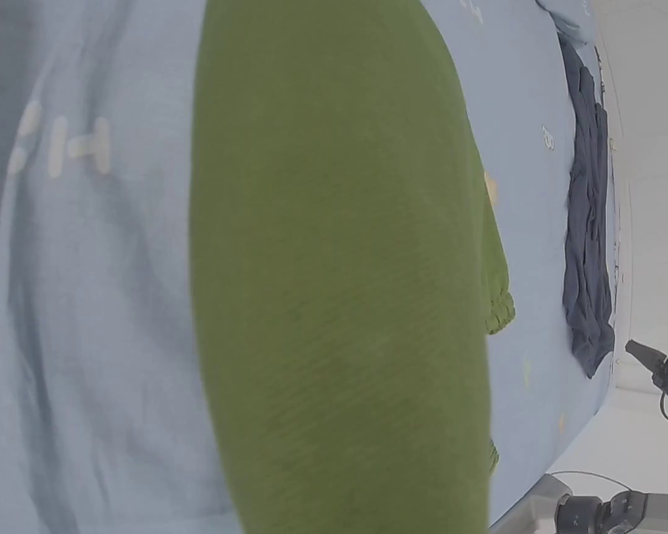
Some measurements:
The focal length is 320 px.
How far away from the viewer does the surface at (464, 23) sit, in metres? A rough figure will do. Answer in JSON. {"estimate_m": 0.30}
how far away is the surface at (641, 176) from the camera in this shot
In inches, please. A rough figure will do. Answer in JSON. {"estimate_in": 25}
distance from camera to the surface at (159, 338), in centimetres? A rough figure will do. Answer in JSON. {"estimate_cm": 15}
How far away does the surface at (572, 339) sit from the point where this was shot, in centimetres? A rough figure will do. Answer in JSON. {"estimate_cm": 46}
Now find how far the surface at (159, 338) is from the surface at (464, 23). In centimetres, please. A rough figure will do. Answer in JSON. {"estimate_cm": 42}
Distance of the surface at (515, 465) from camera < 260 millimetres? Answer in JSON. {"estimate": false}
